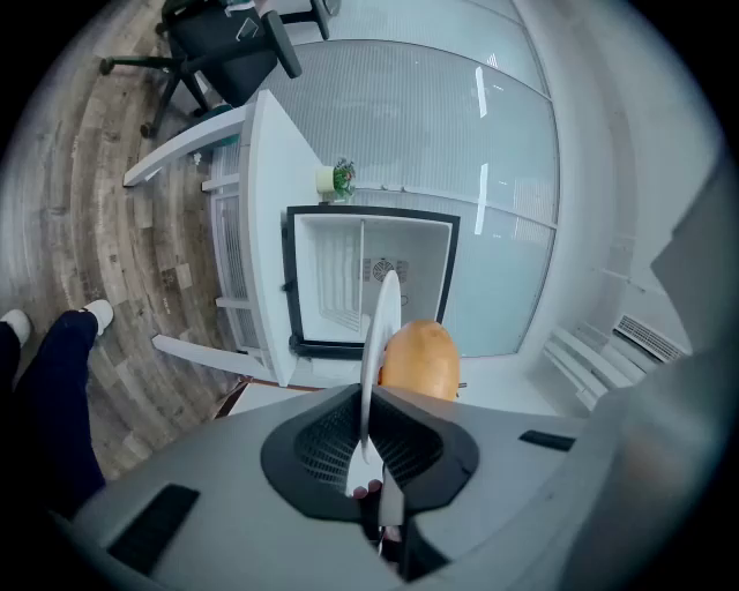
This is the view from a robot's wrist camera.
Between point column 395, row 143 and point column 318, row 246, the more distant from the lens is point column 395, row 143.
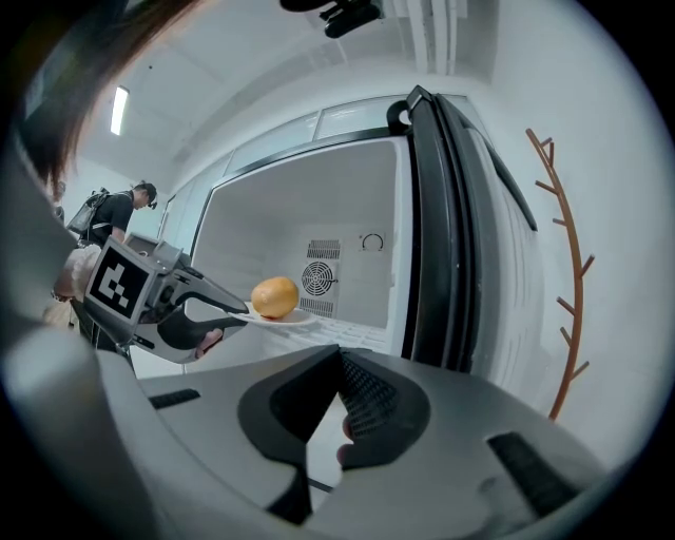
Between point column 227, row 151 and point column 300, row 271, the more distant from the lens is point column 227, row 151.
